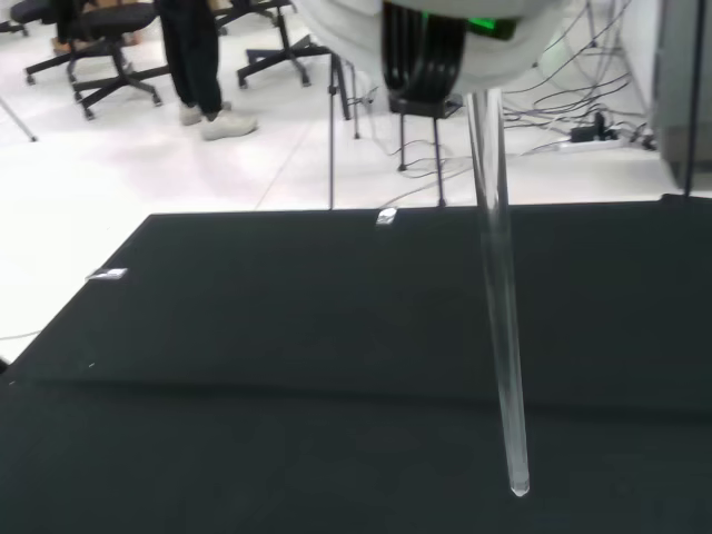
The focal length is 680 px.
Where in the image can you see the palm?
[445,22]

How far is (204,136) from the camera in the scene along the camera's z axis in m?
3.073

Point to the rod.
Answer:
(496, 299)

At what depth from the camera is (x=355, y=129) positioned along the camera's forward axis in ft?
9.455

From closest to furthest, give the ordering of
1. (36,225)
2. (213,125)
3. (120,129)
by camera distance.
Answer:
(36,225) → (213,125) → (120,129)

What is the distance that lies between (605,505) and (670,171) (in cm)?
206.0

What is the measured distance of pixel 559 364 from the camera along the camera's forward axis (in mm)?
599

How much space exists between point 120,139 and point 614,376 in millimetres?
3096

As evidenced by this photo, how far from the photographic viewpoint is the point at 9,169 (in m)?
3.171

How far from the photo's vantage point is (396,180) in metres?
2.515

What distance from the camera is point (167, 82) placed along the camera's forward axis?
3894mm

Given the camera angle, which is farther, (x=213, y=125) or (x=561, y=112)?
(x=213, y=125)

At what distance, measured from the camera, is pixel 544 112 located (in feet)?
9.186

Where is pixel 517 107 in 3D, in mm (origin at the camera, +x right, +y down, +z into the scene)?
(671, -682, 2890)

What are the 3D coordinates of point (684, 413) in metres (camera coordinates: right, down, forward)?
(0.254, 0.114, 0.535)

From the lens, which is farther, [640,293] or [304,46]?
[304,46]

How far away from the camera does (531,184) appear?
2354mm

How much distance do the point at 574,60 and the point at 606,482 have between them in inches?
120.06

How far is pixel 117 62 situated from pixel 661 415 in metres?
3.660
